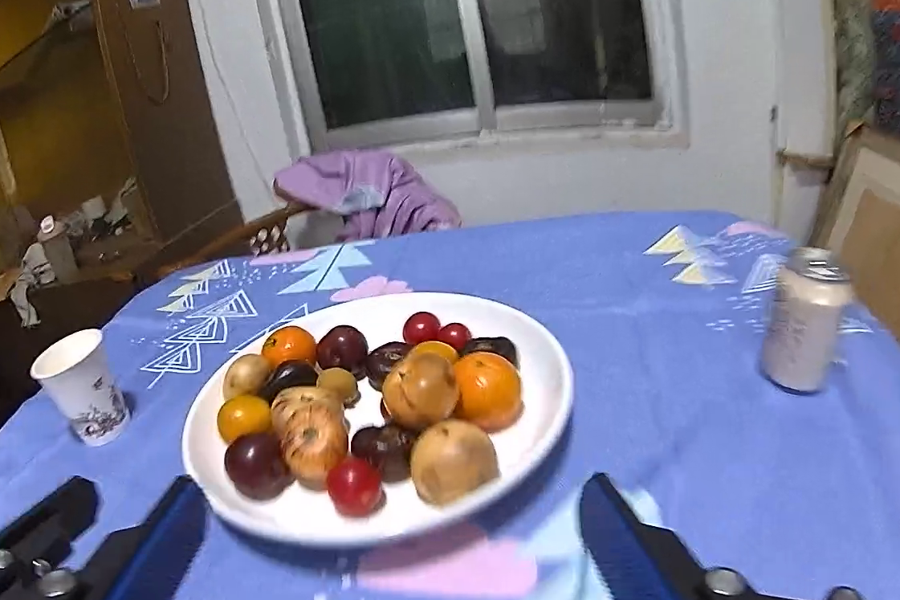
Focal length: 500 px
Query: the red cherry tomato seen at (352, 483) how wide
Use millimeters.
Result: Roughly 30 mm
Query: How far is the white oval plate seen at (299, 516) to the red cherry tomato seen at (352, 483), in millimeters?
Result: Roughly 45 mm
Query: Not the pixel distance, the real one: how far is the drink can seen at (812, 287) from the purple cloth seen at (380, 196), in millimeters?
Result: Roughly 967 mm
